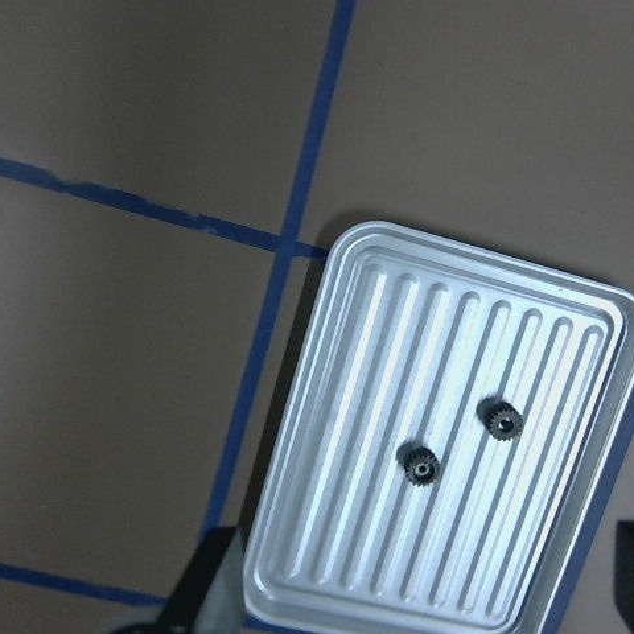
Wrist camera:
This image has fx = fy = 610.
1. Please indicate whether the gripper jaws are to the right or left of the ribbed silver metal tray located at (377, 330) in the image.
right
2. The small dark toothed bearing gear located at (420, 466) remains still. In the picture, must the ribbed silver metal tray located at (377, 330) travel down or up to get to it?
down
3. Should the small dark toothed bearing gear located at (420, 466) be moved right or left so that it lands in the horizontal middle of the photo?
left
